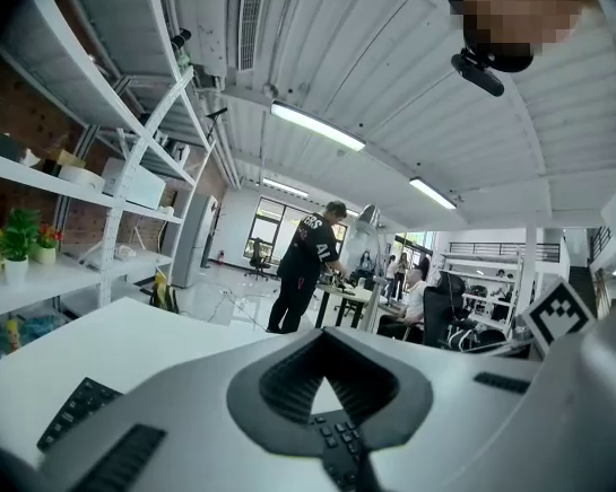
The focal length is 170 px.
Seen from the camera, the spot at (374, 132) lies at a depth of 2.1 m.
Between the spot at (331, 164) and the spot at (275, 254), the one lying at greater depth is the spot at (275, 254).
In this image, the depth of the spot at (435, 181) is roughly 2.6 m.
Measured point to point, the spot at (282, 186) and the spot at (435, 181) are 3.7 m apart.
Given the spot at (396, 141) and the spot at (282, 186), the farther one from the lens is the spot at (282, 186).
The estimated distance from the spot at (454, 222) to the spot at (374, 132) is 3.5 m.
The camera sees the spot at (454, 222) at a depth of 3.6 m.
